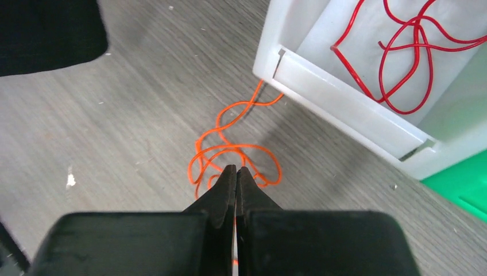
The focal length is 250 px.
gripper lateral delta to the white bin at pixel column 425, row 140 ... 100 mm to the right
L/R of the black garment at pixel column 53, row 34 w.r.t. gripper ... Left
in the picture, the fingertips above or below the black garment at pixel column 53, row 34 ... Below
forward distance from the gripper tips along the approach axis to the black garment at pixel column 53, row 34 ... 37 mm
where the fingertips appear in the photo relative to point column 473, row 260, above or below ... Above
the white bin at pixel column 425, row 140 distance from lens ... 128 mm
